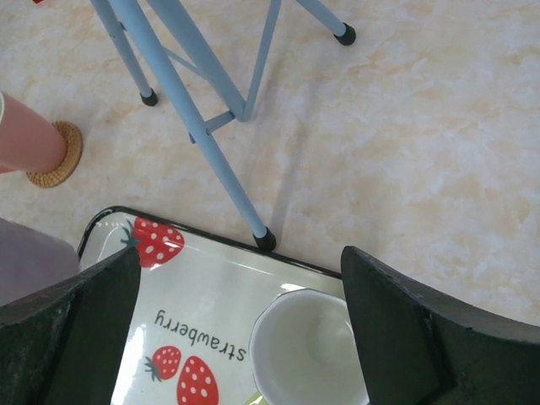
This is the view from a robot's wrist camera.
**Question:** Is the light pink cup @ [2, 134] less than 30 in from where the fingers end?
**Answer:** yes

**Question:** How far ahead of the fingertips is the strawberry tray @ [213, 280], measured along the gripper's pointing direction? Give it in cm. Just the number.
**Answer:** 11

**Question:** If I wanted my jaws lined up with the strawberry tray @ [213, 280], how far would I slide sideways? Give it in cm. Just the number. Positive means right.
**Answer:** -3

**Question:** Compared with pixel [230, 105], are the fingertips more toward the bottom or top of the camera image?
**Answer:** bottom

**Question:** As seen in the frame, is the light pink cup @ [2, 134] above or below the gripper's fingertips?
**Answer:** above

